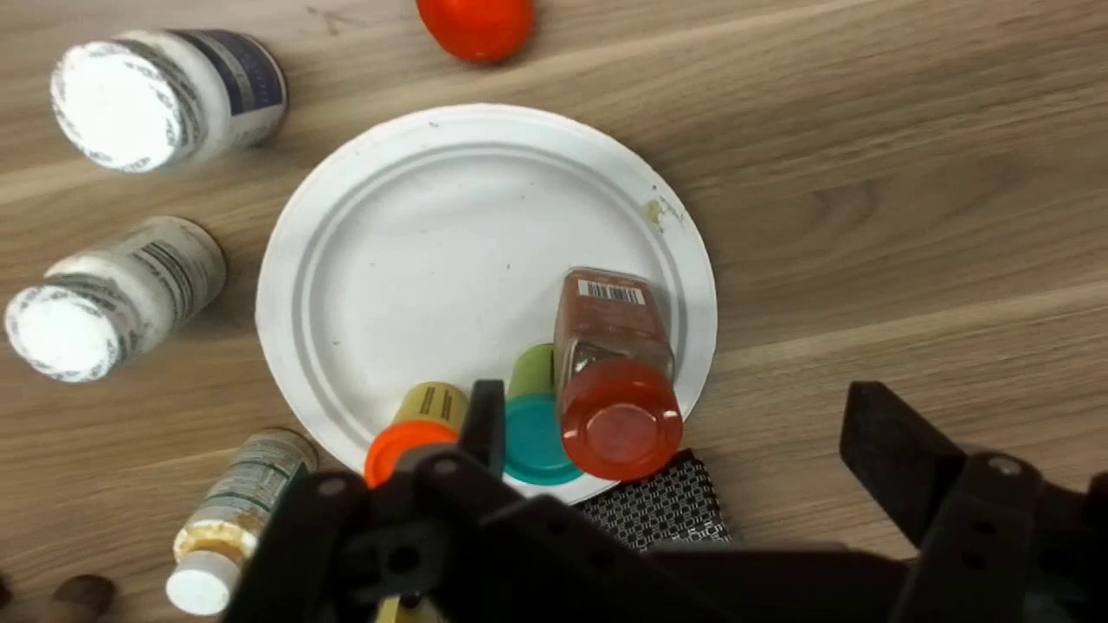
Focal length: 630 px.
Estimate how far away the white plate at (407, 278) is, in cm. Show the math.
Physical size ≈ 21.0 cm
Edges: (255, 311), (702, 240)
Size in the image = sqrt((702 - 255)^2 + (311 - 240)^2) = 453 px
Distance = focal length * physical size / size in the image = 630 * 21.0 / 453 = 29.2 cm
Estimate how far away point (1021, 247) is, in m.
0.31
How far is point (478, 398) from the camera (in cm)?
14.3
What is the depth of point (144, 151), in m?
0.20
